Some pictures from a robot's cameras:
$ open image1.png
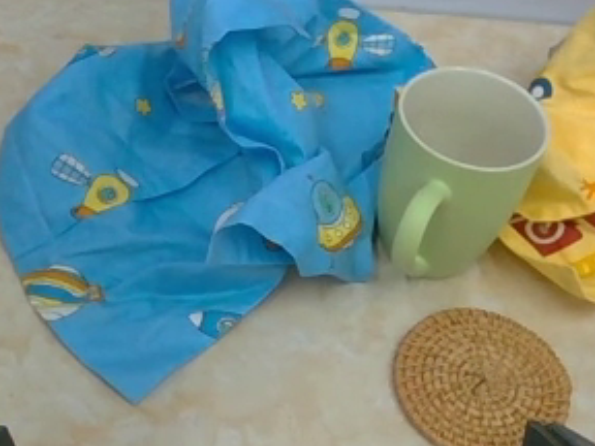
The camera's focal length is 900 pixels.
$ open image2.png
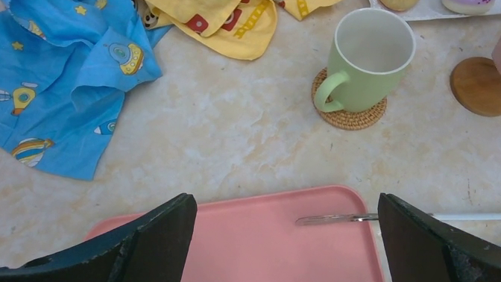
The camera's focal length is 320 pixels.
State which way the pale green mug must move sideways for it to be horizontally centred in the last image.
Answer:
left
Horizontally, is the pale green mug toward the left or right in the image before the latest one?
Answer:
right
